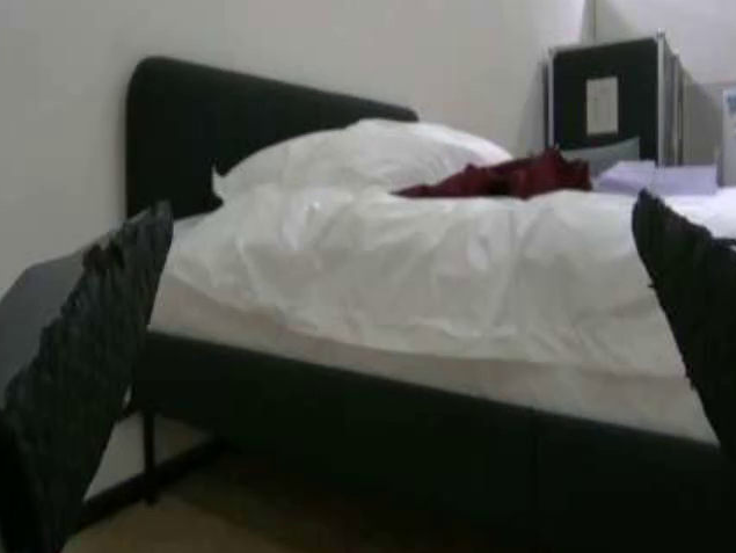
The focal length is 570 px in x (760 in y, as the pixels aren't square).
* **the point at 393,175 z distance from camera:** 133 cm
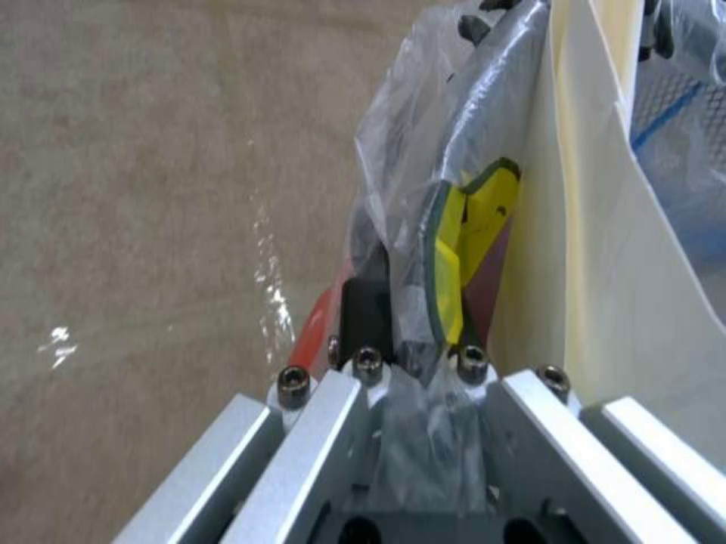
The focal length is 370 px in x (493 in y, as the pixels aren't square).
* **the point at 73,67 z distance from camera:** 64 cm
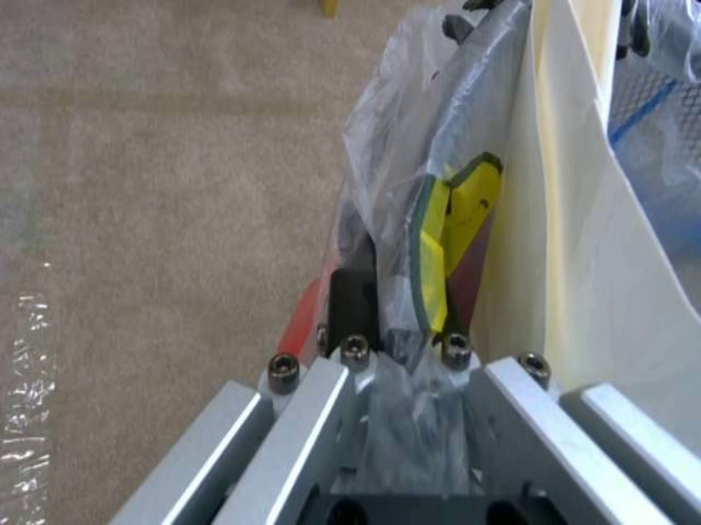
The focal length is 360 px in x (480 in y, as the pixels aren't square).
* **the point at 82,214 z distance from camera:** 51 cm
